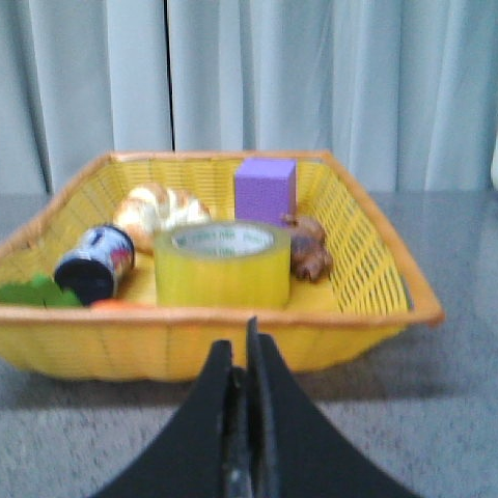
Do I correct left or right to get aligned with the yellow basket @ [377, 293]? right
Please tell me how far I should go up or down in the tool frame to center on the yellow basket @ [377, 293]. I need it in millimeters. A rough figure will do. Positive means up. -87
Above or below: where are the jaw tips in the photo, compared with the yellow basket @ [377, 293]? below
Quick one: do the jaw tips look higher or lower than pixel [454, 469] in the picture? higher
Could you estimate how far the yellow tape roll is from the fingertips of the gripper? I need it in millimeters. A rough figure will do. 244
